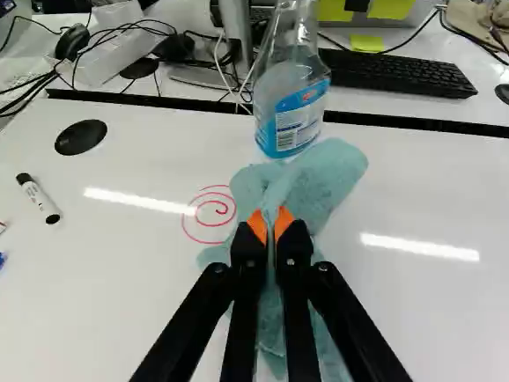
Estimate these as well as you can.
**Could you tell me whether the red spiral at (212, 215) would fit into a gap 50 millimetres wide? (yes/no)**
No

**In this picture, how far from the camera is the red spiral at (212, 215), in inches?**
That's 11.2 inches.

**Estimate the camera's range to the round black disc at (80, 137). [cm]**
The camera is 36.6 centimetres from the round black disc at (80, 137).

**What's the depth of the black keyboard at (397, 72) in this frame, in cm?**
The depth is 40.7 centimetres.

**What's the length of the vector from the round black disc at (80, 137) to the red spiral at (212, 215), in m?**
Best guess: 0.295 metres.

